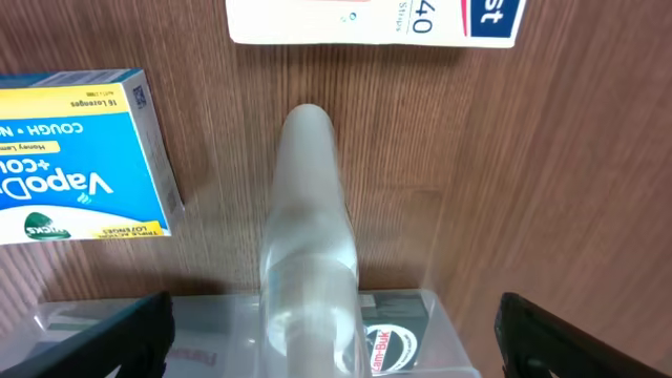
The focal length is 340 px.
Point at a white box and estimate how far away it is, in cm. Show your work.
Location: (374, 21)
Edges: (228, 24), (520, 24)
Apparent span = 520 - 228 = 292 px
True span: about 10.9 cm
Depth = focal length * true span / apparent span = 340 * 10.9 / 292 = 12.7 cm
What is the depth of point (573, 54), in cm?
17.8
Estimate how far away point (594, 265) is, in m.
0.269
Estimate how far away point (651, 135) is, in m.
0.210
